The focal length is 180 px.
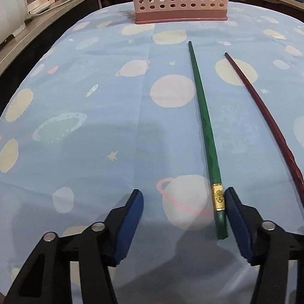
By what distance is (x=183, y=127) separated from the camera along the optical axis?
0.494ft

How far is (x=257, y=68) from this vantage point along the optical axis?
0.176m

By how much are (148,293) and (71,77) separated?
0.257m

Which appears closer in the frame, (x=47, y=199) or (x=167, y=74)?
(x=47, y=199)

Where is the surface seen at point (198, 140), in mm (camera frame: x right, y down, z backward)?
(38, -10, -143)

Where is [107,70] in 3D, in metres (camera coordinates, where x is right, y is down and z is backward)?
(-0.061, -0.104, -0.209)

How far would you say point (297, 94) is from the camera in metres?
0.149

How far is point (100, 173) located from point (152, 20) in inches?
11.61

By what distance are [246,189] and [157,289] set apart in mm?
98

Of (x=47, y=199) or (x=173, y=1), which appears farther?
(x=173, y=1)

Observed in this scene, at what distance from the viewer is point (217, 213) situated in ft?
0.361

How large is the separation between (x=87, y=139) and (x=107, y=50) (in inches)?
6.27

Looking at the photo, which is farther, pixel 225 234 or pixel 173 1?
pixel 173 1

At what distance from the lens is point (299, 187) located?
0.106 meters

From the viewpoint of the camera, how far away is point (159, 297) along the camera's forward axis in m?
0.093

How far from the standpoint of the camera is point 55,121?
181 mm

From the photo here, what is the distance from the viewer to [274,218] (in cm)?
10.2
